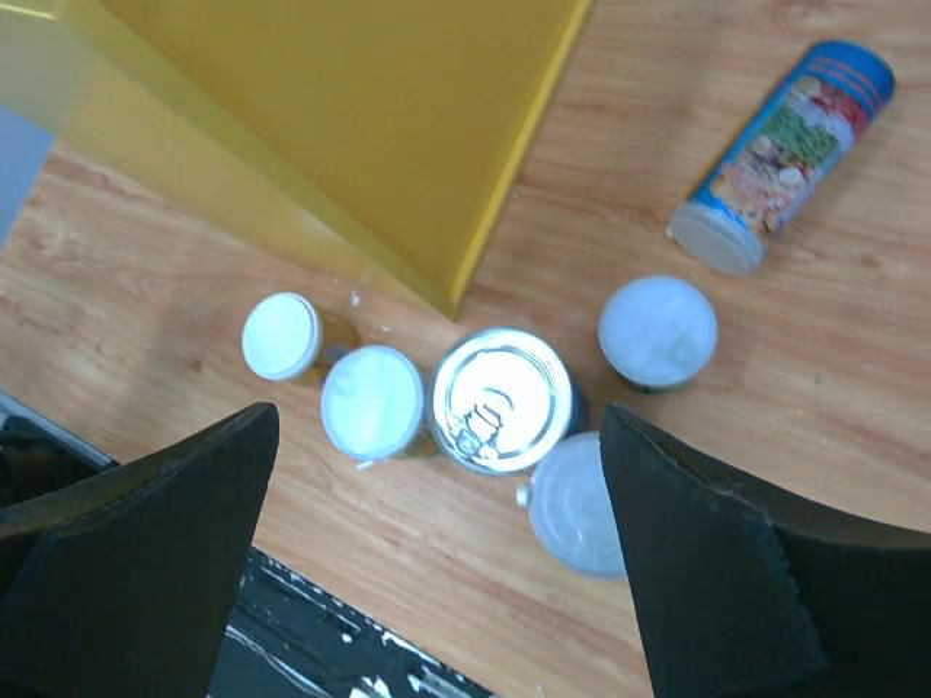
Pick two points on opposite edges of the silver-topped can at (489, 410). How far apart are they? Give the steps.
Actual size: about 8.2 cm
Edge pixels: (447, 451), (552, 351)
Size in the image = sqrt((552 - 447)^2 + (451 - 351)^2) = 145 px
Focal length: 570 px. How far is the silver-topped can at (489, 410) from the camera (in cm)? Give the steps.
Distance from the camera = focal length * actual size / size in the image = 570 * 8.2 / 145 = 32.2 cm
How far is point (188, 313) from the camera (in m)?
0.55
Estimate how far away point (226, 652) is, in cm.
45.9
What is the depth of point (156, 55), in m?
0.18
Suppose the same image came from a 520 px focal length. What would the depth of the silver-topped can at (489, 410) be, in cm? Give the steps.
Distance from the camera = focal length * actual size / size in the image = 520 * 8.2 / 145 = 29.4 cm
